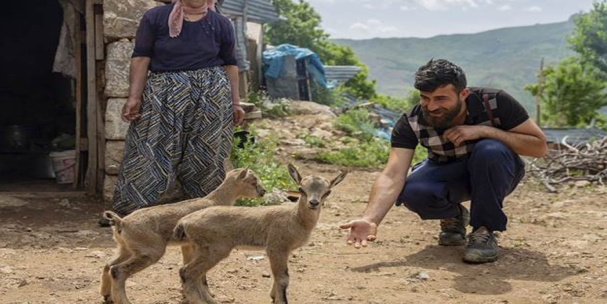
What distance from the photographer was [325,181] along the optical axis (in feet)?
12.5

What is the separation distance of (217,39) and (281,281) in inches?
107

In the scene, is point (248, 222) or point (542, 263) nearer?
point (248, 222)

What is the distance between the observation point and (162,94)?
5.70 m

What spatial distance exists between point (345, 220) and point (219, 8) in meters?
2.72

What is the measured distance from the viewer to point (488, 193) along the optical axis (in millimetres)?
5105

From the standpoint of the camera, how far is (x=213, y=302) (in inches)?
157

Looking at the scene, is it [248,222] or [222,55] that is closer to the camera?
[248,222]

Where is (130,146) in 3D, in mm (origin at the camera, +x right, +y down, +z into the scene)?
(-1418, -42, 5882)

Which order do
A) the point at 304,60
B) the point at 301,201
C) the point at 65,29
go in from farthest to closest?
the point at 304,60
the point at 65,29
the point at 301,201

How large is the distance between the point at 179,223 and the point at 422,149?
9685 mm

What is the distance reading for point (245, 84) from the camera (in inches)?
610

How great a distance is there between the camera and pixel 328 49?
123 ft

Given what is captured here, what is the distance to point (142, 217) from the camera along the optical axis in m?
3.93

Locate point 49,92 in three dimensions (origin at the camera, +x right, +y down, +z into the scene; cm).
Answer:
(-438, -103, 1235)

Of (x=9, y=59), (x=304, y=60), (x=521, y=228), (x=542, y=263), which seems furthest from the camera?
(x=304, y=60)

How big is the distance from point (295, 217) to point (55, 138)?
298 inches

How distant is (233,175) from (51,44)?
8.77 m

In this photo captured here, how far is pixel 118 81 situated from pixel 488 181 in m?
3.78

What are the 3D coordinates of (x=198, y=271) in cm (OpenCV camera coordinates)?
(-55, 63, 379)

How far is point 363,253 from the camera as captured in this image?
560cm

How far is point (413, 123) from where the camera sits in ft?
17.0

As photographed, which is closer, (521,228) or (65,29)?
(521,228)
